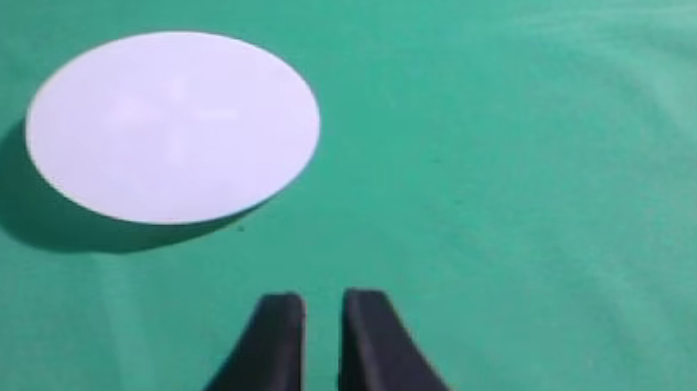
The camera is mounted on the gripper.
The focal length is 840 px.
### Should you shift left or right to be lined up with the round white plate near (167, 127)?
left

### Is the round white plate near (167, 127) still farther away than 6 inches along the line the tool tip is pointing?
yes

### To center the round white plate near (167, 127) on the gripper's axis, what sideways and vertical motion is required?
left 2.5 inches, down 2.0 inches

